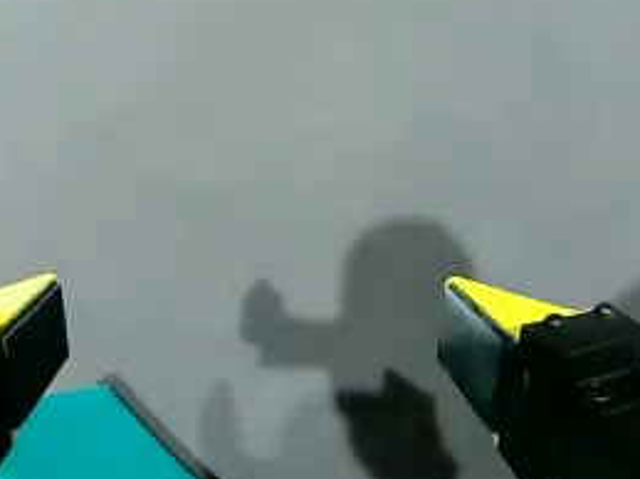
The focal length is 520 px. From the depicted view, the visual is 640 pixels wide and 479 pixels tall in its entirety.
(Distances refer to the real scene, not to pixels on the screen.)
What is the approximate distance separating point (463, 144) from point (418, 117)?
0.104 ft

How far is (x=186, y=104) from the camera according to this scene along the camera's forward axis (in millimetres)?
317

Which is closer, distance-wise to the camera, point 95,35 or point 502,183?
point 502,183

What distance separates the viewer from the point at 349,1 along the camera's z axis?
1.042ft

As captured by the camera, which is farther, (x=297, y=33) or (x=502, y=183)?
(x=297, y=33)

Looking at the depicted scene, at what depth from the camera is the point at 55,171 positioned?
31.9cm

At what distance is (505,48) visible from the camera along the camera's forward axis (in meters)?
0.304

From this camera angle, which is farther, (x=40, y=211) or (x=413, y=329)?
(x=40, y=211)

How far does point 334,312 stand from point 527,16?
0.225 m

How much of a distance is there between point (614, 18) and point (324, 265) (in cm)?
25.7

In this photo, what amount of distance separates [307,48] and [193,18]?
3.32 inches

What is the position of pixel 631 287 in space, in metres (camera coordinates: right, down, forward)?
(0.187, 0.041, 0.278)

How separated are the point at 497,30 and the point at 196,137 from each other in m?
0.206

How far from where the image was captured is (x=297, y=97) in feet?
1.023

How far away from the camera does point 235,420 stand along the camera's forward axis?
289mm

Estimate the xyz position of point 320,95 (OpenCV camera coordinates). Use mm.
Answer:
(0, -88, 311)

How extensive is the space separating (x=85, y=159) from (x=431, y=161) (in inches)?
8.68

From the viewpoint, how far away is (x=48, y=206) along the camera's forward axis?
1.038 ft

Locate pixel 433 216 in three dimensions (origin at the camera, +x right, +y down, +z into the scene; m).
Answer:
(0.065, -0.012, 0.295)

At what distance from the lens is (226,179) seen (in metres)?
0.309

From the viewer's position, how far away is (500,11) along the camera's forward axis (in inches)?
12.11
